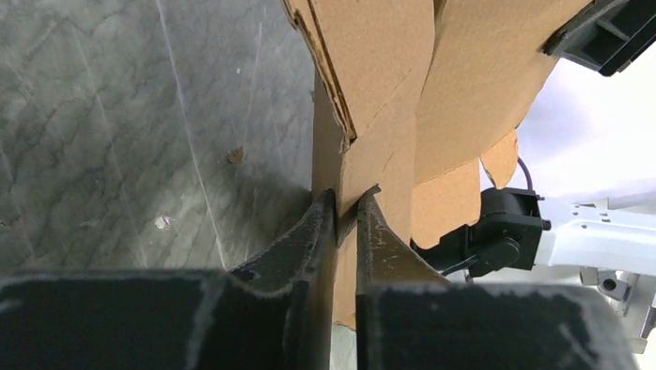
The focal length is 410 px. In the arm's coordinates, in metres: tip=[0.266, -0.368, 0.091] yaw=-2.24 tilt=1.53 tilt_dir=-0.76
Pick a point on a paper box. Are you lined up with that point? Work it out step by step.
Paper box: pixel (388, 75)
Where the gripper would land if lowered straight down: (185, 226)
Gap right in the picture: about -0.032 m, ignoring height (the point only appears right of the landing spot because of the viewpoint)
Gap up in the picture: about 0.023 m
Picture right, in the arm's axes = (cos(yaw), sin(yaw)) = (cos(-2.24), sin(-2.24)) = (-0.620, -0.784)
Picture up, in the arm's axes = (-sin(yaw), cos(yaw)) = (0.784, -0.620)
Move = gap right * picture right + gap up * picture up = -0.032 * (-0.620, -0.784) + 0.023 * (0.784, -0.620) = (0.038, 0.011) m
Target = tip + move = (0.266, -0.368) + (0.038, 0.011) = (0.304, -0.357) m
Length of the move = sqrt(0.038^2 + 0.011^2) = 0.040 m
Lined up (within 0.02 m)? 0.040 >= 0.02, so no
